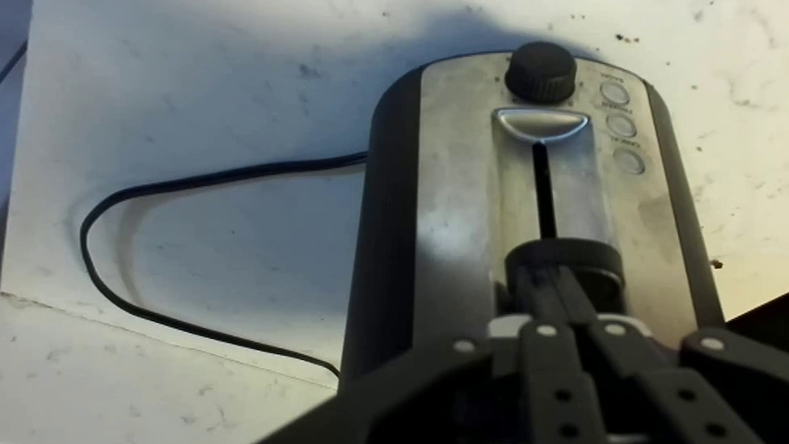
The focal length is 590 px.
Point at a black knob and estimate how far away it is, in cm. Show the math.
Pixel: (542, 65)
Endpoints: (506, 72), (575, 72)
Apparent span = 575 − 506 = 69 px
Real span ≈ 2.7 cm
Distance from the camera = focal length × real span ÷ apparent span = 590 × 2.7 ÷ 69 = 23.1 cm
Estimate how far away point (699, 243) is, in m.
0.224
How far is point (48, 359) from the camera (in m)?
0.461
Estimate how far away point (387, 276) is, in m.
0.208
